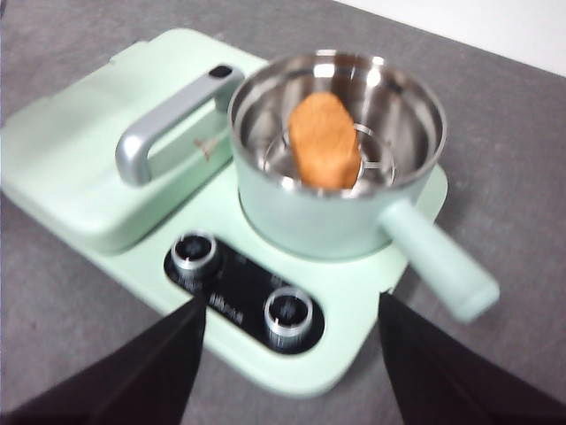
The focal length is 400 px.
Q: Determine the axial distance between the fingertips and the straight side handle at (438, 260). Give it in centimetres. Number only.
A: 11.1
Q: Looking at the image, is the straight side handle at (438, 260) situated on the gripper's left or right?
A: right
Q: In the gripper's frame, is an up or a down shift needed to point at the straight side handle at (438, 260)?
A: down
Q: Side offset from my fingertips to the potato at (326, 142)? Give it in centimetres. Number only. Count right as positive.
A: +2.5
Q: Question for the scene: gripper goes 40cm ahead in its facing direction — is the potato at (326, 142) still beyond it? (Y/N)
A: N.
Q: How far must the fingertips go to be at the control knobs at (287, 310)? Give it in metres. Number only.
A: 0.151
